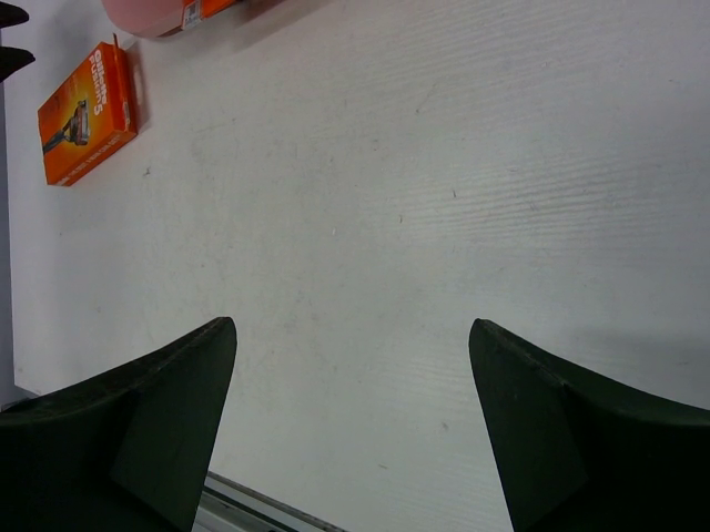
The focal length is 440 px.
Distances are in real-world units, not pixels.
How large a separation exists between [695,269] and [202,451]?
21.4 centimetres

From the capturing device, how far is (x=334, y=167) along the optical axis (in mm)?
309

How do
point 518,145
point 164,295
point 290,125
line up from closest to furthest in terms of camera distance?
point 518,145, point 290,125, point 164,295

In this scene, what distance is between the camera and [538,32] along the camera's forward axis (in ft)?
0.75

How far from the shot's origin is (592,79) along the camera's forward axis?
21.4 centimetres

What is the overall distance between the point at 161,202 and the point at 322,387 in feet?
0.83

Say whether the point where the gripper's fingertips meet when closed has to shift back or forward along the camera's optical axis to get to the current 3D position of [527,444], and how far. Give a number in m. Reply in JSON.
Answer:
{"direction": "back", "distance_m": 0.052}

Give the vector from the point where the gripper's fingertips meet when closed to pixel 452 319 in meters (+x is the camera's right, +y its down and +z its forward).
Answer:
(0.062, 0.014, 0.111)

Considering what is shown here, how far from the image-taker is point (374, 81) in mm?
288

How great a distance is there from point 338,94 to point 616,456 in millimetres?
286

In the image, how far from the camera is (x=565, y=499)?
0.08m

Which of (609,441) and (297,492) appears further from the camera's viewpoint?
(297,492)

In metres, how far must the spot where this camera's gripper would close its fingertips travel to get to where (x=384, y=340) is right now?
0.14

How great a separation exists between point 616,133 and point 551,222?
5.1 centimetres

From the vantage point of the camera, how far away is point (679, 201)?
19.6 centimetres

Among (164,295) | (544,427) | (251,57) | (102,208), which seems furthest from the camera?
(102,208)

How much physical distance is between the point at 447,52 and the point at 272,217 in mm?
173

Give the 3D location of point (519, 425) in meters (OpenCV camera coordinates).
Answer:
(0.039, 0.038, 0.102)

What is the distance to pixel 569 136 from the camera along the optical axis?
221 millimetres

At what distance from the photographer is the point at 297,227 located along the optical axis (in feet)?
1.08

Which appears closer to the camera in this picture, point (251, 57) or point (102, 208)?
point (251, 57)

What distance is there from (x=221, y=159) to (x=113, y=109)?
0.16 meters

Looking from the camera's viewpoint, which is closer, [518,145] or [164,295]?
[518,145]

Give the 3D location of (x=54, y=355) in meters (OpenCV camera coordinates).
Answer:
(-0.411, 0.125, 0.596)

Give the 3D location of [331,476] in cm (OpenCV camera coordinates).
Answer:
(-1.6, 15.4, 31.7)

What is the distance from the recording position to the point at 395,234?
0.28m

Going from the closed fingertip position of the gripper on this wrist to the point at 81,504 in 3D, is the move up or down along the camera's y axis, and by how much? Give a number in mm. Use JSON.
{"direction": "down", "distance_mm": 19}
